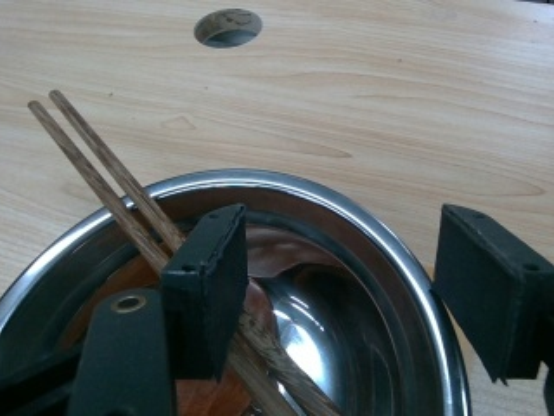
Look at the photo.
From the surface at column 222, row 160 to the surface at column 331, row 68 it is 10 centimetres.
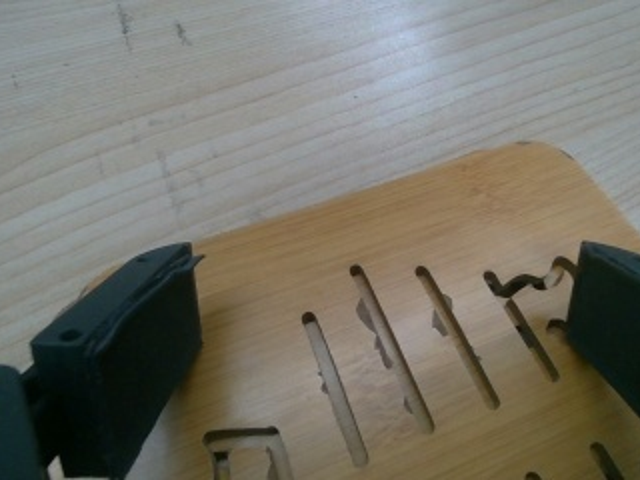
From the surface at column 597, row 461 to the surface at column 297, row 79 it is 14 centimetres.
